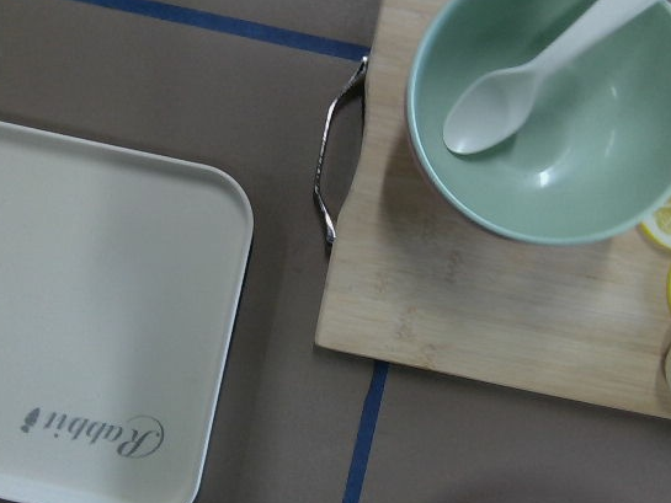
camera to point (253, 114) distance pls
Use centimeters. 34.6 centimeters
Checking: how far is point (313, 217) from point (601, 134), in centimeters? 16.7 centimeters
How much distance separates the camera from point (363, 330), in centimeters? 33.7 centimeters
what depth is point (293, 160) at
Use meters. 0.346 meters
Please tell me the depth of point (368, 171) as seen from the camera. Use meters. 0.334 meters
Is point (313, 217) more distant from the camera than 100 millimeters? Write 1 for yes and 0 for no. 1
